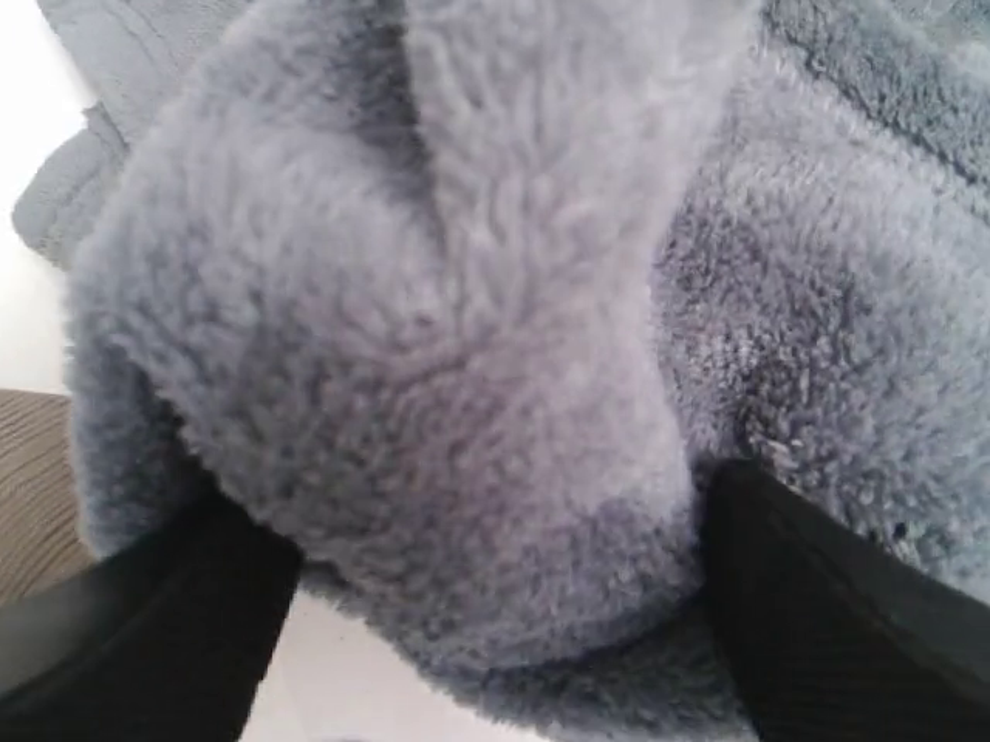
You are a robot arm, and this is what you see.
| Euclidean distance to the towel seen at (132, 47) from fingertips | 195 millimeters |
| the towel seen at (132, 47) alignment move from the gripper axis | left 107 millimeters, up 75 millimeters |
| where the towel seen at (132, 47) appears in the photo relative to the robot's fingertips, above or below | above |
